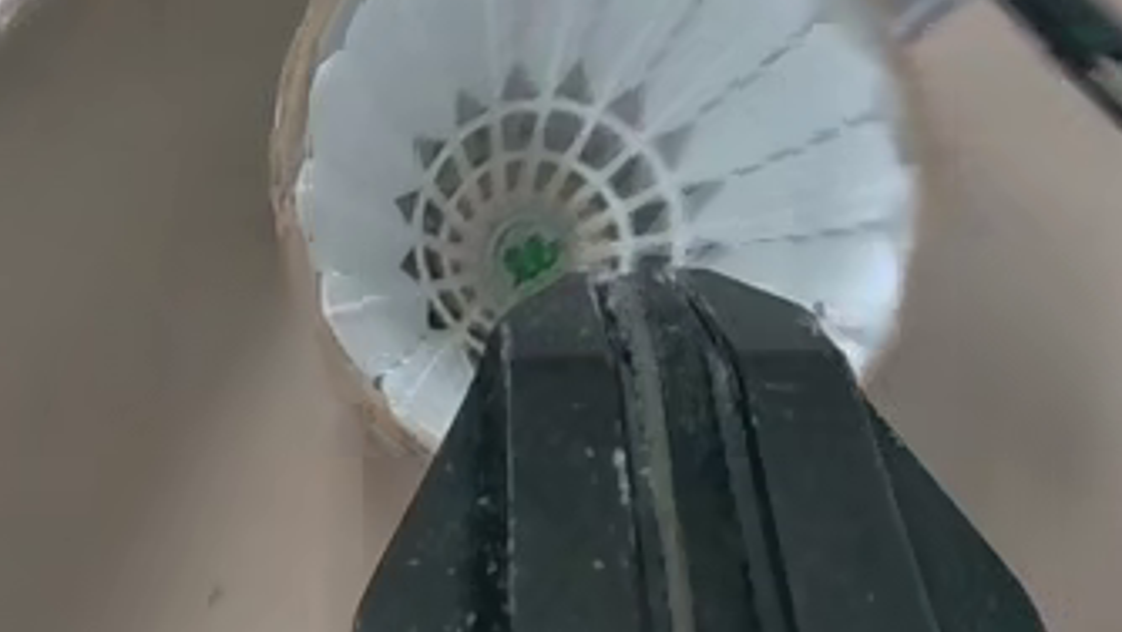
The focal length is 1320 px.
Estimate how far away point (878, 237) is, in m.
0.151
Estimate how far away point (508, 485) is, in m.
0.066
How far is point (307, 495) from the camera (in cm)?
24.1
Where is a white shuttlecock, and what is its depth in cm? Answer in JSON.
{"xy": [596, 68], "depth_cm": 16.4}
